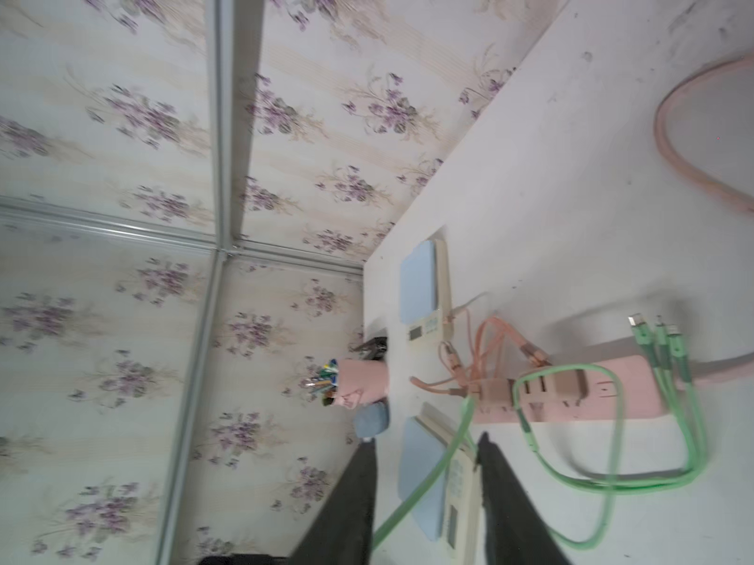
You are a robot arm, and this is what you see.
Query: Do we move right or left to line up with the pink power strip seen at (550,401)?
Result: Looks like right.
Query: Estimate how far from the lens the pink power strip seen at (550,401) is.
Result: Roughly 30.8 centimeters from the viewpoint.
